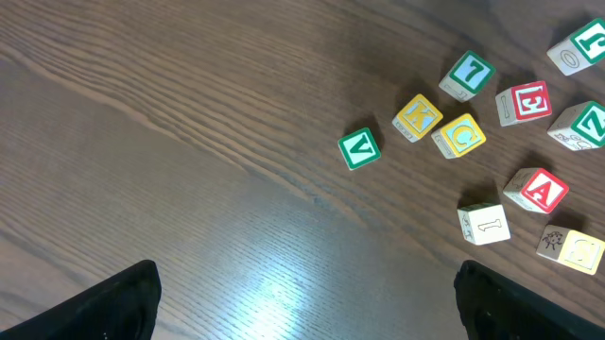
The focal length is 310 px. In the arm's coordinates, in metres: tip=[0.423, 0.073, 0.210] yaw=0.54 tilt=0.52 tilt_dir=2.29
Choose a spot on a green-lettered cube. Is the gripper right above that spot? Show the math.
Green-lettered cube: pixel (357, 145)
Spot straight below the gripper: (324, 215)
Gap right in the image ~ 0.031 m
Gap up in the image ~ 0.067 m
Image right, in the arm's axes = (cos(yaw), sin(yaw)) = (cos(0.54), sin(0.54)) = (0.858, 0.514)
Image up, in the arm's axes = (-sin(yaw), cos(yaw)) = (-0.514, 0.858)
Move = gap right * image right + gap up * image up = 0.031 * (0.858, 0.514) + 0.067 * (-0.514, 0.858) = (-0.008, 0.073) m
New position = tip + move = (0.423, 0.073) + (-0.008, 0.073) = (0.415, 0.146) m
Length of the move = sqrt((-0.008)**2 + 0.073**2) = 0.073 m
Lined up (within 0.02 m)? 0.073 >= 0.02, so no
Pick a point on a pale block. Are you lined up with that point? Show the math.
Pale block: pixel (484, 223)
Spot straight below the gripper: (324, 215)
Gap right in the image ~ 0.139 m
Gap up in the image ~ -0.001 m
Image right, in the arm's axes = (cos(yaw), sin(yaw)) = (cos(0.54), sin(0.54)) = (0.858, 0.514)
Image up, in the arm's axes = (-sin(yaw), cos(yaw)) = (-0.514, 0.858)
Move = gap right * image right + gap up * image up = 0.139 * (0.858, 0.514) + (-0.001) * (-0.514, 0.858) = (0.120, 0.071) m
New position = tip + move = (0.423, 0.073) + (0.120, 0.071) = (0.543, 0.144) m
Length of the move = sqrt(0.120**2 + 0.071**2) = 0.139 m
Lined up (within 0.02 m)? 0.139 >= 0.02, so no
